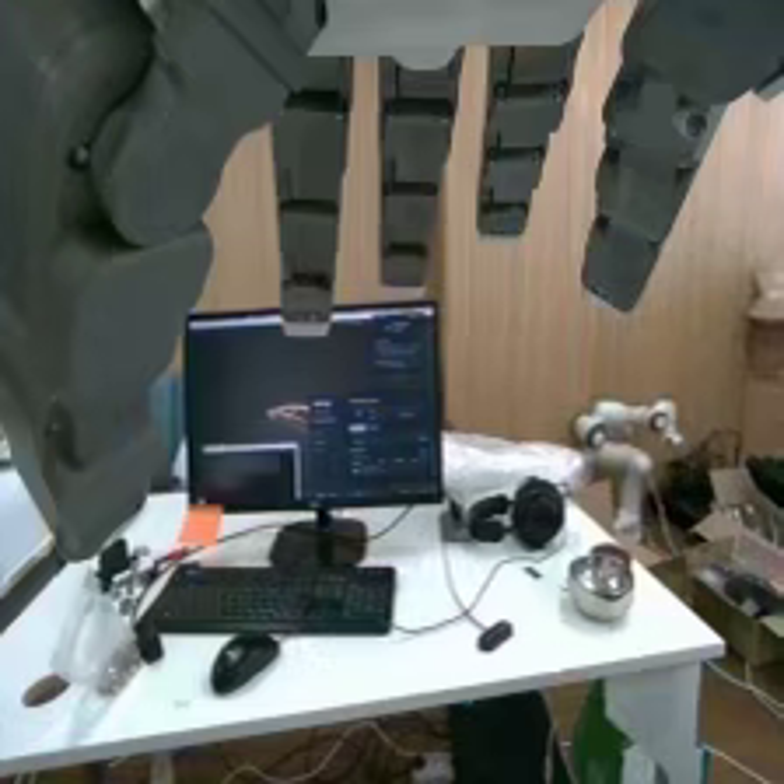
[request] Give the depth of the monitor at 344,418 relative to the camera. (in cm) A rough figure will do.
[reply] Around 102 cm.
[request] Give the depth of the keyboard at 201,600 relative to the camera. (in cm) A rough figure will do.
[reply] Around 88 cm.
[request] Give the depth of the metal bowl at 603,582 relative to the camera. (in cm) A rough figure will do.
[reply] Around 83 cm.
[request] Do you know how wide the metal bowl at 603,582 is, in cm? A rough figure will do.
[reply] My estimate is 10 cm.
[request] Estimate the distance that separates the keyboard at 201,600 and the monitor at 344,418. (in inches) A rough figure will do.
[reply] It comes to 15 in.
